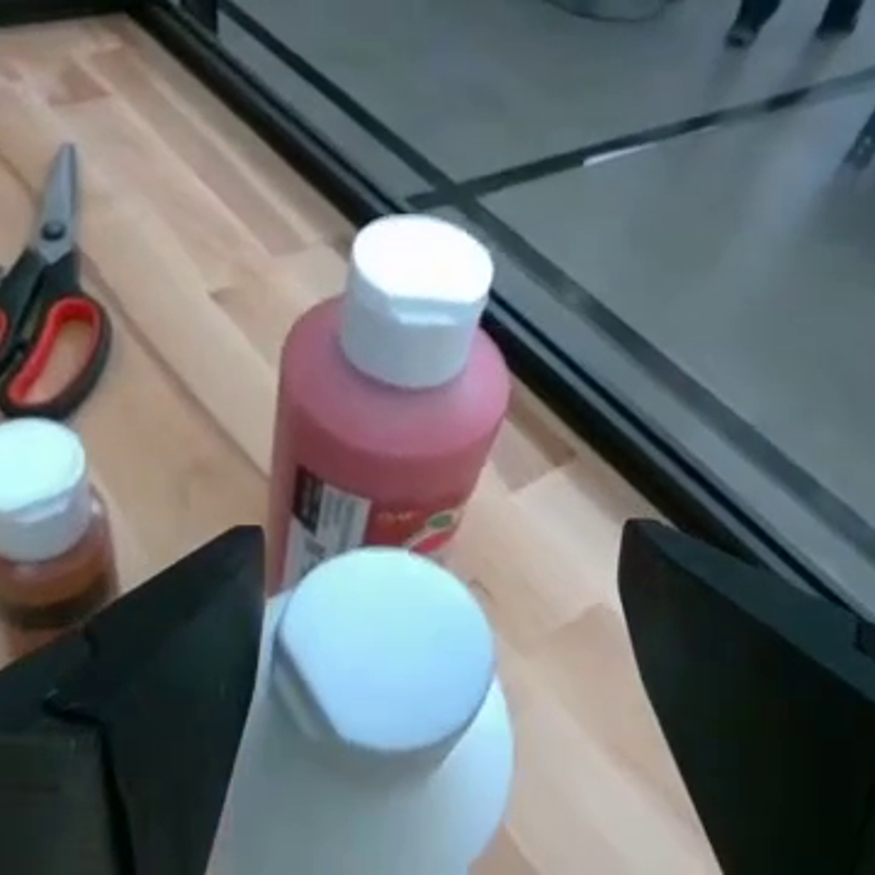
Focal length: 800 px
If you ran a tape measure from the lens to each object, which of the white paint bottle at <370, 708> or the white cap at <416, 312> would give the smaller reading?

the white paint bottle

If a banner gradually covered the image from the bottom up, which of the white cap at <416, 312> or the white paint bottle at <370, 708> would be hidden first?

the white paint bottle

